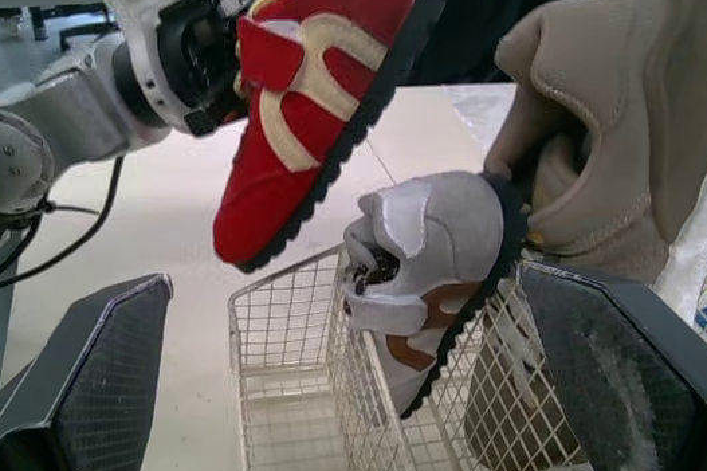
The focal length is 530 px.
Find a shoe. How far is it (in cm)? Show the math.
Location: (330, 42)
Endpoints: (240, 60), (365, 128)
Size in the image = sqrt((365 - 240)^2 + (128 - 60)^2) = 142 px
True size: about 5.6 cm
Depth = focal length * true size / size in the image = 530 * 5.6 / 142 = 20.9 cm
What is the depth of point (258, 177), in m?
0.226
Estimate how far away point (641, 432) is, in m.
0.067
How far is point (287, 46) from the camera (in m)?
0.195
